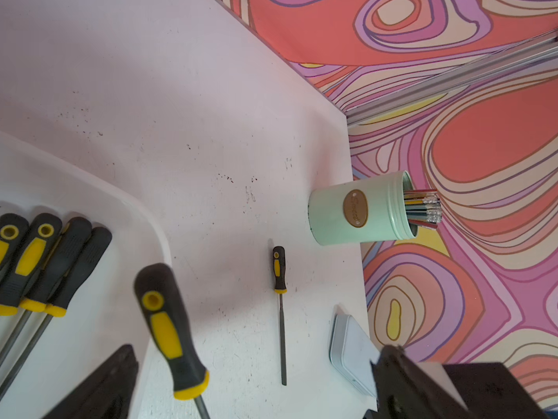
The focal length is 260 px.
Q: How long is the pencil cup seen at (357, 211) at its longest point (millimetres)?
A: 153mm
Q: distance camera the pencil cup seen at (357, 211)
Use millimetres.
A: 425mm
